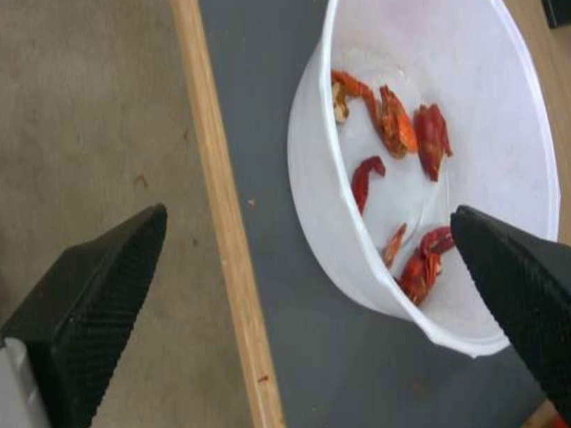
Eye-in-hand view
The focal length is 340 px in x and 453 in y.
* **closer to viewer the surface at (442, 263) vs the surface at (20, 256):** the surface at (442, 263)
* **viewer distance to the surface at (154, 109):** 1066 millimetres
* **measured depth of the surface at (43, 254):** 898 millimetres
* **the surface at (540, 362) range from camera:** 85 millimetres
* **the surface at (43, 254) ↔ the surface at (71, 76) distance:** 391 millimetres
* **camera depth of the surface at (232, 69):** 277 millimetres
* **the surface at (71, 76) distance from viewpoint:** 975 millimetres
* **estimated 3D distance, the surface at (232, 69) to the surface at (442, 263):** 233 millimetres
